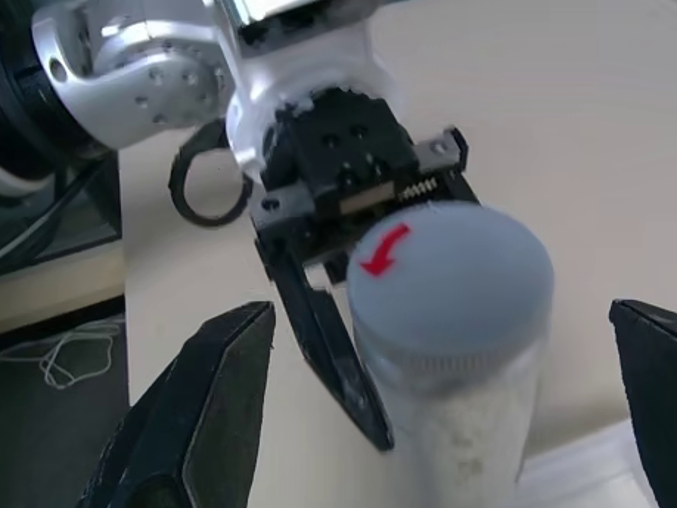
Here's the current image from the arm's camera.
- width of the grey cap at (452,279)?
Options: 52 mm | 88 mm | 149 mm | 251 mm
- 52 mm
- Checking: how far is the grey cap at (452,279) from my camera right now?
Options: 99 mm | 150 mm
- 150 mm
